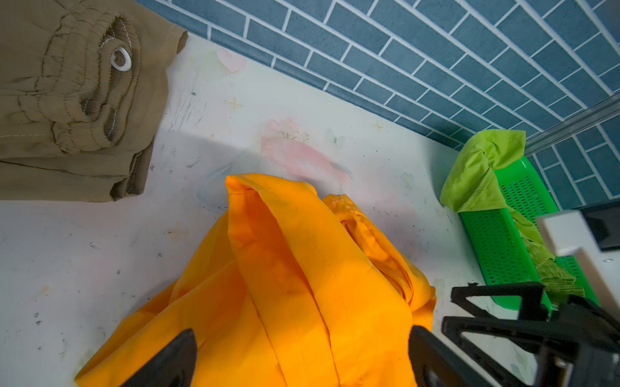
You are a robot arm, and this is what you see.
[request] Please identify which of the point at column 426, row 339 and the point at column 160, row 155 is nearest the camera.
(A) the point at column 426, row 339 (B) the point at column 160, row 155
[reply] (A)
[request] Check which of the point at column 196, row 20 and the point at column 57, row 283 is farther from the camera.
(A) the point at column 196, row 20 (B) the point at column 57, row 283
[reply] (A)
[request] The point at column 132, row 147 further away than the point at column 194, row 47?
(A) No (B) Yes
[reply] (A)
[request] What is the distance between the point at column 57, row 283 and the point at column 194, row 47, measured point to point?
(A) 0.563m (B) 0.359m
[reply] (B)
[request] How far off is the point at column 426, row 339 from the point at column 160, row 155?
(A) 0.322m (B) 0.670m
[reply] (A)
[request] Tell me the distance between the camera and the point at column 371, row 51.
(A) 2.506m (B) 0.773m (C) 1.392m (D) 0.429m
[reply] (D)
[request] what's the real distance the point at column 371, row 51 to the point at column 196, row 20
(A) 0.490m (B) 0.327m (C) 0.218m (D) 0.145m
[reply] (B)
